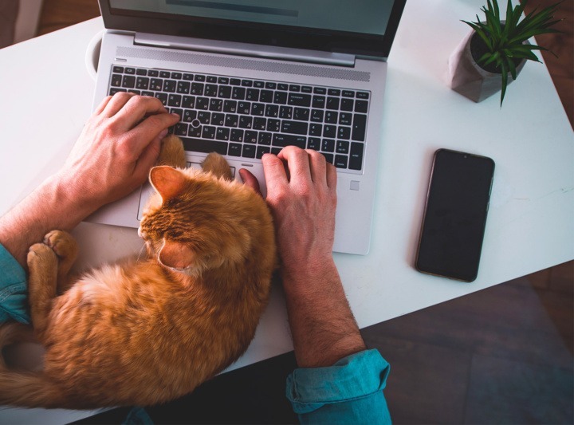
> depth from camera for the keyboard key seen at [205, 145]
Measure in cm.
approx. 73.9 cm
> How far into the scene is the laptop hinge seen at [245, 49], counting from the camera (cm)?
approx. 74.3 cm
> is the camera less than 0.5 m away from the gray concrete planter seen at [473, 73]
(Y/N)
N
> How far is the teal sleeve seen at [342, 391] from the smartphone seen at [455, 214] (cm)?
approx. 26.6 cm
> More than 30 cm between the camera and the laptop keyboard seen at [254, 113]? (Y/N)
Y
